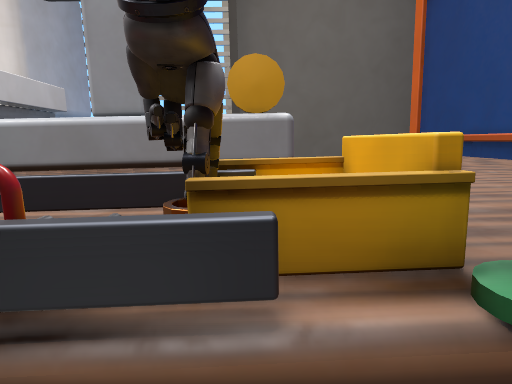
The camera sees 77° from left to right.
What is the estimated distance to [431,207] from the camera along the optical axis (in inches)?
8.09

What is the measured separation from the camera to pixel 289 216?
20.2 cm

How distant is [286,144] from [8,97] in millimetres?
2042

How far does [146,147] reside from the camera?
1.101 metres

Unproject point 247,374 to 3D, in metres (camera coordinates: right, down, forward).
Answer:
(-0.004, 0.080, 0.142)

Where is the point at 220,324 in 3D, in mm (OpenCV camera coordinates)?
(-17, 64, 157)

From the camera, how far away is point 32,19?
2.941 meters

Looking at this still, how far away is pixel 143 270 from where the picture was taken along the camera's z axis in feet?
0.465

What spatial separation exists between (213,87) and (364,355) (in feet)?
0.643

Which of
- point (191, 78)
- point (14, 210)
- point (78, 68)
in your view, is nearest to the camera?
point (14, 210)

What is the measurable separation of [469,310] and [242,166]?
279mm

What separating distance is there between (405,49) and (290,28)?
154.8 centimetres

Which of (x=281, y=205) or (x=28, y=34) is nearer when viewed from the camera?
(x=281, y=205)

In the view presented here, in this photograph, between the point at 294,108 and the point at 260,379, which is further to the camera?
the point at 294,108

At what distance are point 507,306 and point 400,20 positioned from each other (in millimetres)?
4982

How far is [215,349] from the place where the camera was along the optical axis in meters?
0.146

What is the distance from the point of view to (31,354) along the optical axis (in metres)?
0.144

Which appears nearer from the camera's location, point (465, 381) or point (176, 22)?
point (465, 381)

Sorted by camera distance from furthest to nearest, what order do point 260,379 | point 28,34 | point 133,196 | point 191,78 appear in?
point 28,34, point 133,196, point 191,78, point 260,379

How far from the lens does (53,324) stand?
0.161 meters

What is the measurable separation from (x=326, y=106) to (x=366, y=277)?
439.8 centimetres

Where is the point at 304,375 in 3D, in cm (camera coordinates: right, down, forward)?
(2.1, 8.1, 14.3)

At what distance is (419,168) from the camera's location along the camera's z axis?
0.229 meters
